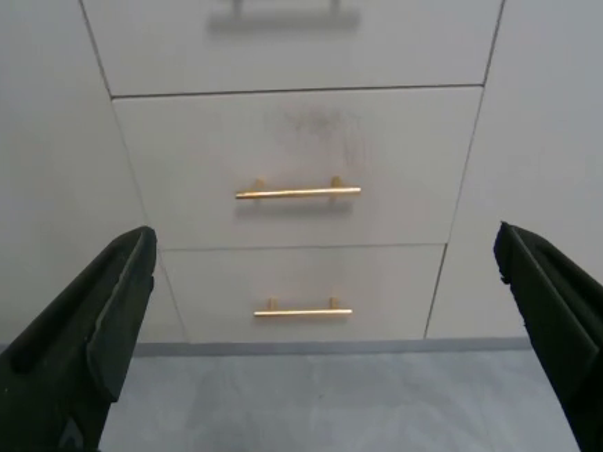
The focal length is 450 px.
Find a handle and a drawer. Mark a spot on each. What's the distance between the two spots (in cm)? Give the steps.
Handle: pixel (339, 191), depth ≈ 55.0 cm
Drawer: pixel (201, 46), depth ≈ 44.5 cm
Difference in the image plane ≈ 19.7 cm
Depth difference = 55.0 − 44.5 = 10.5 cm
Total distance = √(difference in the image plane² + depth difference²) = √(19.7² + 10.5²) = 22.3 cm
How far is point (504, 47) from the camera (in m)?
0.446
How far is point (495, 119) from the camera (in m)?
0.501
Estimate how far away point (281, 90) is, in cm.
48.4
